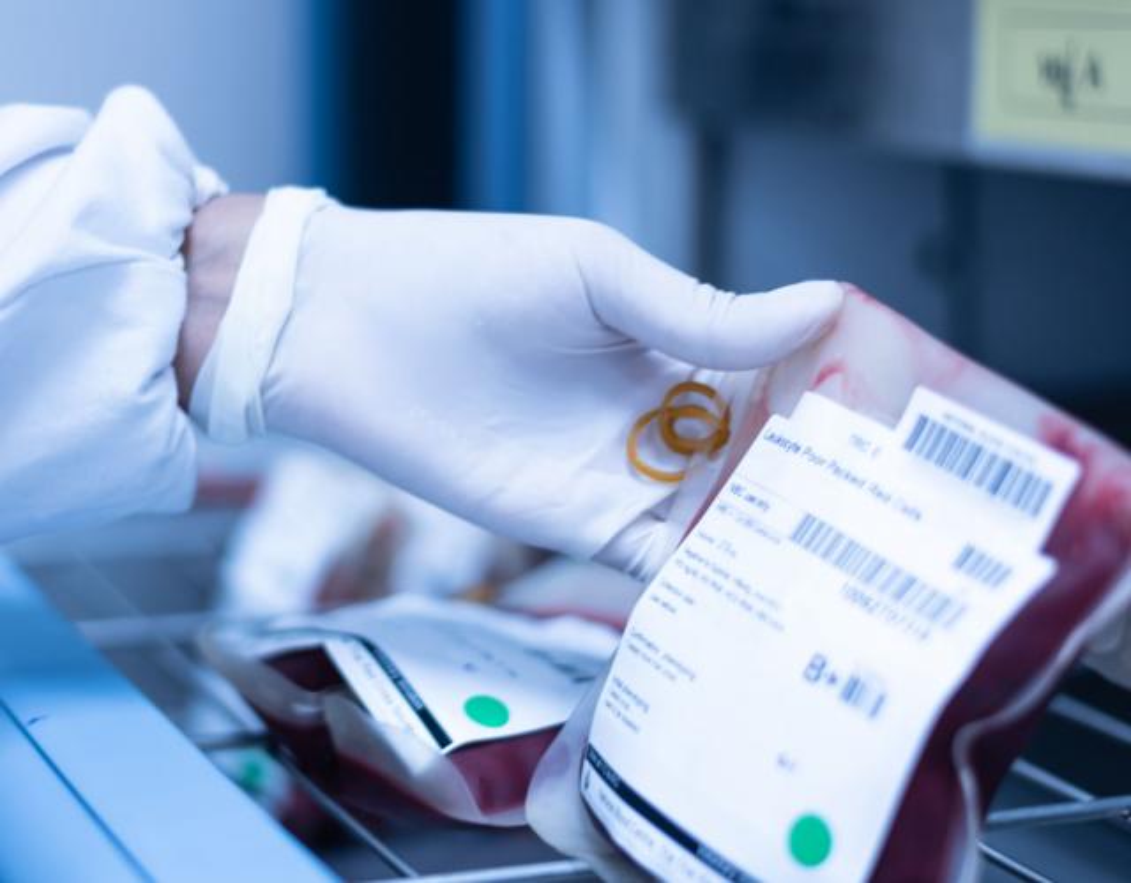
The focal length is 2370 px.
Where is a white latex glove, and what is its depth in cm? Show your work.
Pixel: (485, 359)
Opposite edges: (225, 327), (803, 343)
Apparent span = √((803 - 225)² + (343 - 327)²) = 578 px
True span ≈ 19.1 cm
Depth = focal length × true span / apparent span = 2370 × 19.1 / 578 = 78.3 cm
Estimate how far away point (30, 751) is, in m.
0.709
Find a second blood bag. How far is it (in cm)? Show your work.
Pixel: (417, 698)
Opposite edges: (205, 656), (569, 709)
Apparent span = √((569 - 205)² + (709 - 656)²) = 368 px
True span ≈ 11.7 cm
Depth = focal length × true span / apparent span = 2370 × 11.7 / 368 = 75.4 cm
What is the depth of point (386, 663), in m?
0.754
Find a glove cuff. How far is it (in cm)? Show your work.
Pixel: (253, 320)
Opposite edges: (216, 440), (296, 188)
Apparent span = √((296 - 216)² + (440 - 188)²) = 264 px
True span ≈ 8.8 cm
Depth = focal length × true span / apparent span = 2370 × 8.8 / 264 = 79.0 cm
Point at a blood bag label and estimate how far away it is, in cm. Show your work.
Pixel: (465, 668)
Opposite edges: (334, 664), (599, 671)
Apparent span = √((599 - 334)² + (671 - 664)²) = 265 px
True span ≈ 8.5 cm
Depth = focal length × true span / apparent span = 2370 × 8.5 / 265 = 76.0 cm
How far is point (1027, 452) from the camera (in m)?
0.618
